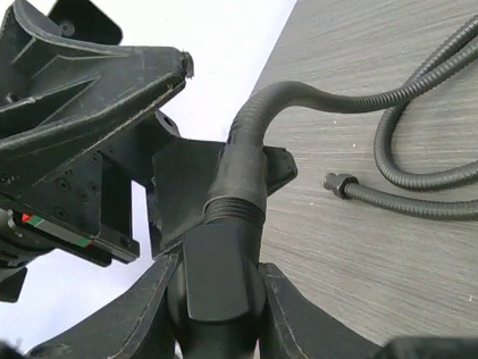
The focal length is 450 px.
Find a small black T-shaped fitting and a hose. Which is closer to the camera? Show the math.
Small black T-shaped fitting: pixel (217, 294), depth ≈ 10.5 cm
Hose: pixel (467, 44), depth ≈ 37.8 cm
Depths: 10.5 < 37.8
Closer to the camera: small black T-shaped fitting
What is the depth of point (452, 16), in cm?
41.0
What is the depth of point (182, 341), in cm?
8.2
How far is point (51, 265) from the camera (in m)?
0.682
